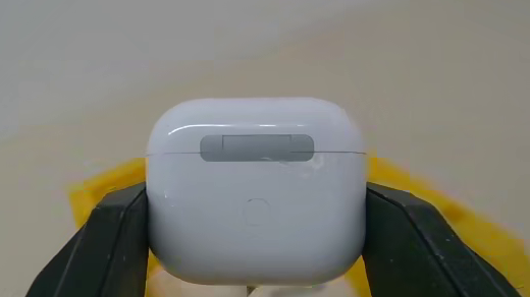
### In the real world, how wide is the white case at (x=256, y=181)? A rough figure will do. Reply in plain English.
5 cm, roughly.

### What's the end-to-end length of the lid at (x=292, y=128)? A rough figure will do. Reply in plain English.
It comes to about 5 cm.

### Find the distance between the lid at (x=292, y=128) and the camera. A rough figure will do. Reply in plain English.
Around 9 cm.

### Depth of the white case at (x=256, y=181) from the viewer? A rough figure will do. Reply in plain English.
Maybe 9 cm.

